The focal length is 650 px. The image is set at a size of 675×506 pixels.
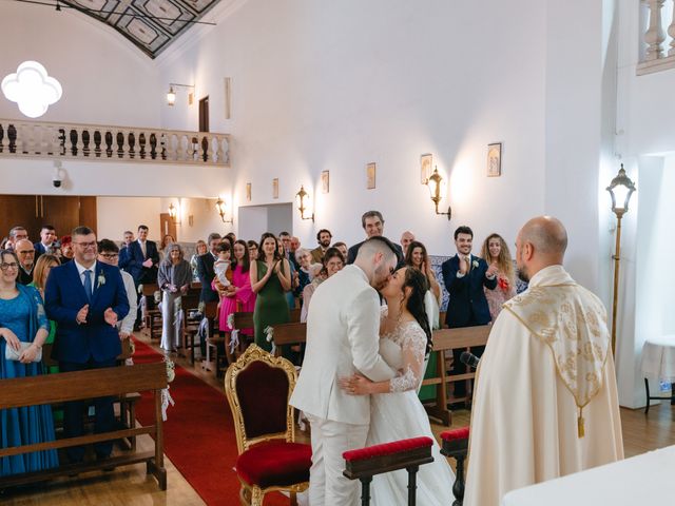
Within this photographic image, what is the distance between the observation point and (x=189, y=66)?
18125mm

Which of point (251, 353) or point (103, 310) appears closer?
point (251, 353)

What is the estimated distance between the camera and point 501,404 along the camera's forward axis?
94.5 inches

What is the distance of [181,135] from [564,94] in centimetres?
1076

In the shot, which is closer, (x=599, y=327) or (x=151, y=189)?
(x=599, y=327)

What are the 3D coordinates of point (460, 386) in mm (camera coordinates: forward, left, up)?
(6945, -1304, -1416)

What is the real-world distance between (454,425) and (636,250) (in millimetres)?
2549

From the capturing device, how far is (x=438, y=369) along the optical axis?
20.6 ft

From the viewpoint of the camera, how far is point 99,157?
47.4 feet

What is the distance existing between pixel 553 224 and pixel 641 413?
187 inches

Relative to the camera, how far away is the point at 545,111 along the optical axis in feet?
23.1

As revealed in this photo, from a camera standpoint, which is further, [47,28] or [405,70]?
[47,28]

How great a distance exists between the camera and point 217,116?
16547 millimetres

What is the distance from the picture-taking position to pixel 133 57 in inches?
774

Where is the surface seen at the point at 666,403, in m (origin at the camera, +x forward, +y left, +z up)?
(6.74, -3.38, -1.55)

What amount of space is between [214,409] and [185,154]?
400 inches

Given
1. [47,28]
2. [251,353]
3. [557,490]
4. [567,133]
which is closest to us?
[557,490]

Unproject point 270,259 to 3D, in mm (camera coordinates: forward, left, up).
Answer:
(6867, 703, -72)

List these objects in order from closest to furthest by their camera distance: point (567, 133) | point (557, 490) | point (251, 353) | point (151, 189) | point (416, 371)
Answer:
point (557, 490) → point (416, 371) → point (251, 353) → point (567, 133) → point (151, 189)

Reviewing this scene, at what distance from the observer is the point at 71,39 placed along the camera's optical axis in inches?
730

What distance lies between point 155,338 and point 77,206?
349 inches

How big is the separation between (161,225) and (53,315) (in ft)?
52.6

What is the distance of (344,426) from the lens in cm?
313
